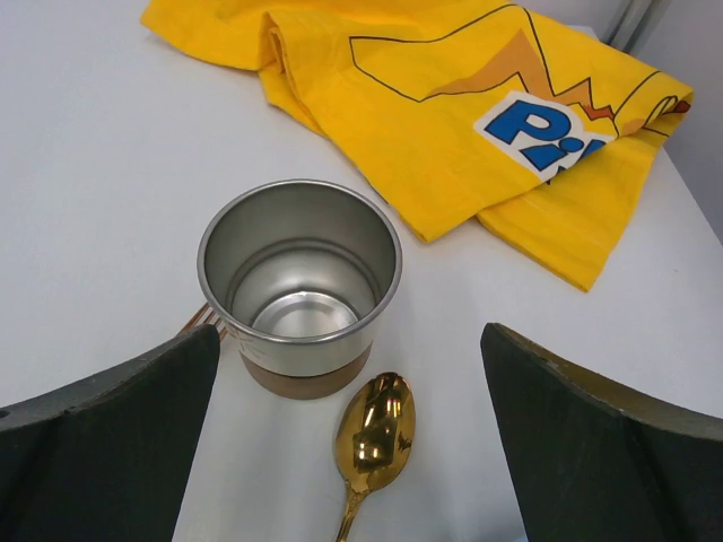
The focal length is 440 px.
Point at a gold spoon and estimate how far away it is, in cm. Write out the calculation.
Pixel: (375, 434)
Edge pixels: (334, 456), (408, 456)
Size in the image = 408 − 334 = 74 px
Actual size ≈ 3.2 cm
Distance = focal length × actual size ÷ size in the image = 440 × 3.2 ÷ 74 = 19.0 cm
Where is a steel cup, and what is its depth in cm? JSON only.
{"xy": [299, 283], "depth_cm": 24.1}
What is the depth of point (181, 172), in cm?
29.8
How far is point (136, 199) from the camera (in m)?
0.282
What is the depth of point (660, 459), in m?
0.065
